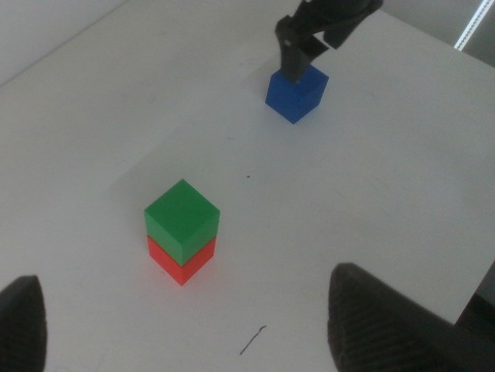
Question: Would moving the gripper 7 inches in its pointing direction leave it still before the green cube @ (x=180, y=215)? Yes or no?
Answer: yes

